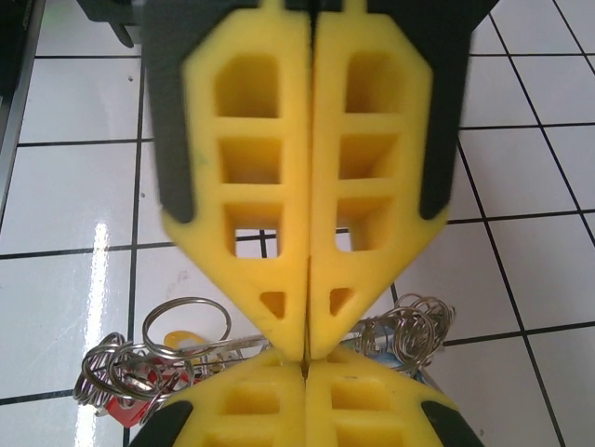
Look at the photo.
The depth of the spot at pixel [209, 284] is 27.9 cm.
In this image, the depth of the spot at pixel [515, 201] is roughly 34.0 cm.
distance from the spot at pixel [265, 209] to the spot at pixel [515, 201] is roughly 34.5 cm
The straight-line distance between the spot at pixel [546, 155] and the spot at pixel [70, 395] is 45.8 cm.
